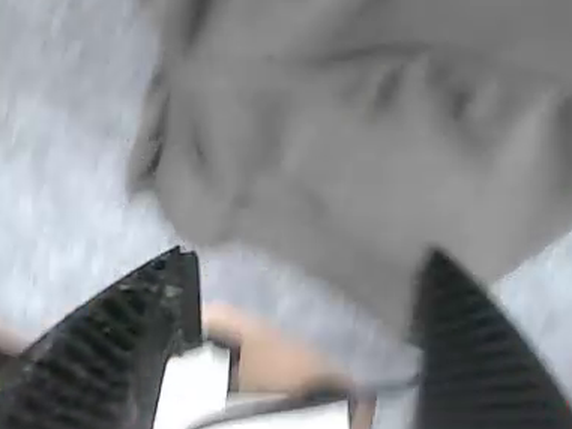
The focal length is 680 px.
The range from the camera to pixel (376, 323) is 235 mm.
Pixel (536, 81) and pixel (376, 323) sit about 100 mm from each other.
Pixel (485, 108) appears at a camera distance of 173 mm.
